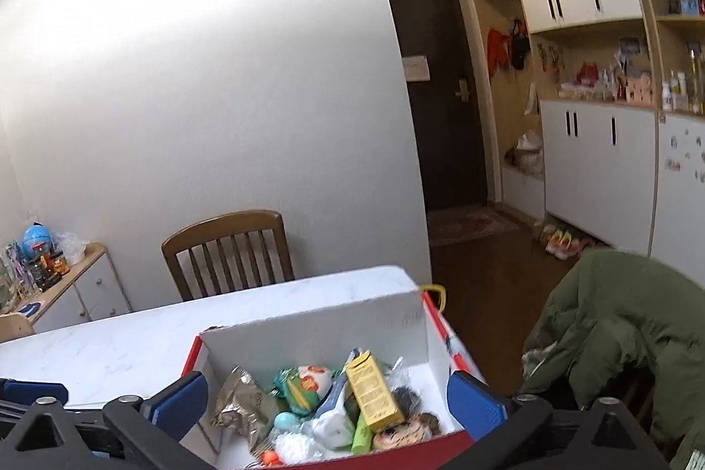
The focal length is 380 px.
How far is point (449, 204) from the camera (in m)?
3.068
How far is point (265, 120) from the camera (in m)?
1.248
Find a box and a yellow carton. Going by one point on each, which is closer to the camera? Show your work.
Box: at (397, 325), depth: about 44.9 cm
Yellow carton: at (381, 411), depth: about 33.6 cm
Comparison: 33.6 < 44.9
Answer: yellow carton
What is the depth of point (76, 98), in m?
1.096
